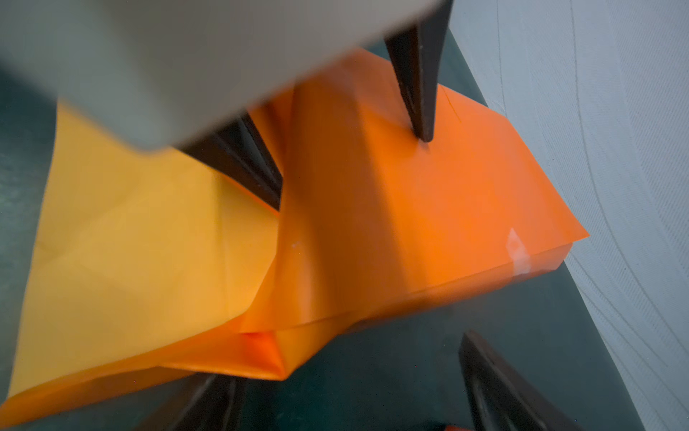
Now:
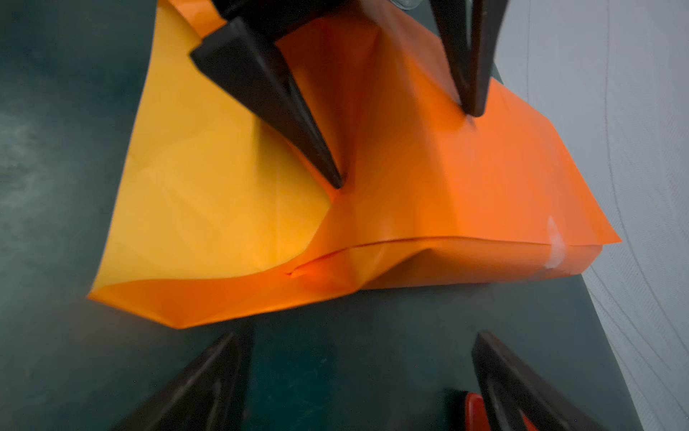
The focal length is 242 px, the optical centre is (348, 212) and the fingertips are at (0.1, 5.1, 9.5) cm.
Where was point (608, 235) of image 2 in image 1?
[577, 232]
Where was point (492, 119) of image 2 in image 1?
[445, 137]
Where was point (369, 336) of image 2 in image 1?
[336, 379]
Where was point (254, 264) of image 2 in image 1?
[195, 327]
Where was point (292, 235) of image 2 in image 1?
[244, 291]
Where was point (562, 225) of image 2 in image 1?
[525, 235]
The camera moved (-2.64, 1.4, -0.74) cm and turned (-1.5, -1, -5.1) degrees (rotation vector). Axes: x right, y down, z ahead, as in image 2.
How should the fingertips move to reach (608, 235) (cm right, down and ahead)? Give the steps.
In image 1: (577, 232)
Lens distortion: small
Corrected for the turn = (577, 232) rotated by (1.5, 1, 5.1) degrees = (582, 247)
Parallax in x = 582 - 608 = -26 px
Pixels from centre = 582 - 348 = 234 px
Depth = (focal length · move right - pixels from centre · move ahead) / parallax = (242 · (-2.64) - 234 · (-0.74)) / (-26) = (-638.88 - (-173.16)) / (-26) = -465.72 / (-26) = 17.9 cm
Right of the camera = (x - centre x) · depth / focal length = (608 - 348) · 17.9 / 242 = 19.2 cm
Down from the camera = (y - centre y) · depth / focal length = (235 - 212) · 17.9 / 242 = 1.7 cm
Offset = (right, down, depth) - fingertips = (19.2, 1.7, 17.9) - (0.1, 5.1, 9.5) = (19.1, -3.4, 8.4) cm
Would the fingertips close on that exact spot? no
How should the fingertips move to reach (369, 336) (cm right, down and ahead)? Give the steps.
In image 1: (336, 379)
Lens distortion: small
Corrected for the turn = (336, 379) rotated by (1.5, 1, 5.1) degrees = (326, 368)
Parallax in x = 326 - 369 = -43 px
Pixels from centre = 326 - 348 = -22 px
Depth = (focal length · move right - pixels from centre · move ahead) / parallax = (242 · (-2.64) - (-22) · (-0.74)) / (-43) = (-638.88 - 16.28) / (-43) = -655.16 / (-43) = 15.2 cm
Right of the camera ≈ 1.3 cm
Down from the camera ≈ 7.3 cm
Offset = (right, down, depth) - fingertips = (1.3, 7.3, 15.2) - (0.1, 5.1, 9.5) = (1.2, 2.2, 5.7) cm
Would the fingertips close on that exact spot? no
